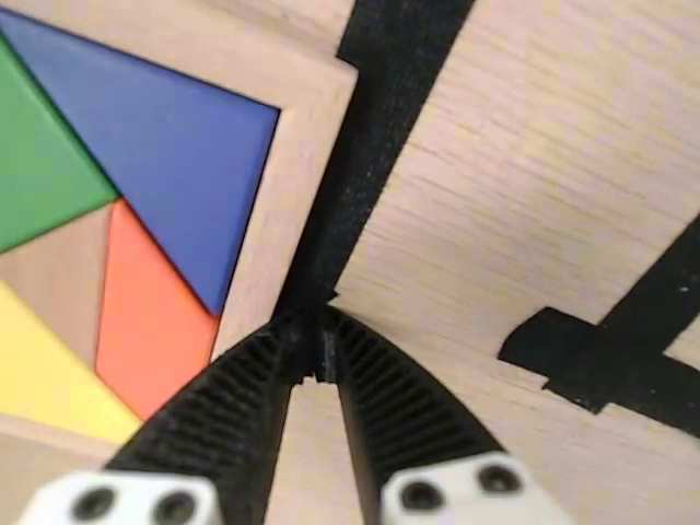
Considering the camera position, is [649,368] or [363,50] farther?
[649,368]

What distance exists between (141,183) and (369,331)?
56 millimetres

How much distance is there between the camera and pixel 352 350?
0.108 metres

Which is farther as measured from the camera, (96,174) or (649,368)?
(649,368)

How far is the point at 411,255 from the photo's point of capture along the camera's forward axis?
11.0 cm

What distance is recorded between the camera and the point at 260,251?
103mm

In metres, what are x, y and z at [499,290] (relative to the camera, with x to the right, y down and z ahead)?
(0.035, 0.008, 0.113)

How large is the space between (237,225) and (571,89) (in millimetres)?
67

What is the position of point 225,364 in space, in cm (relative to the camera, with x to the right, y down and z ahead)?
(-2.3, 2.2, 9.9)

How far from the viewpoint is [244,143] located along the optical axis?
0.298ft

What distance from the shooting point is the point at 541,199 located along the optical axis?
3.98 inches

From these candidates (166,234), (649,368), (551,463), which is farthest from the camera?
(551,463)

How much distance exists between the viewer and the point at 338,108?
0.088 meters

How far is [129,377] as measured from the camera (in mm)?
123

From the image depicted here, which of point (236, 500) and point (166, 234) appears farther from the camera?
point (166, 234)

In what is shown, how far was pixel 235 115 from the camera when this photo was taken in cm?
8.8

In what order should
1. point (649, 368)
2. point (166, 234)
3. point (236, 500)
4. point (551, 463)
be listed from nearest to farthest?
point (236, 500) < point (166, 234) < point (649, 368) < point (551, 463)

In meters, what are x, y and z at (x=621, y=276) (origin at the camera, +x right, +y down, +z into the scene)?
(0.061, 0.005, 0.109)

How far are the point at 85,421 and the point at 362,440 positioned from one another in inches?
3.40

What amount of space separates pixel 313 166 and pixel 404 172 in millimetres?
19

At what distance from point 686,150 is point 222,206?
0.089 m

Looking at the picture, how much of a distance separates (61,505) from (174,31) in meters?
0.074

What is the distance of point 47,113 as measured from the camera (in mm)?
89
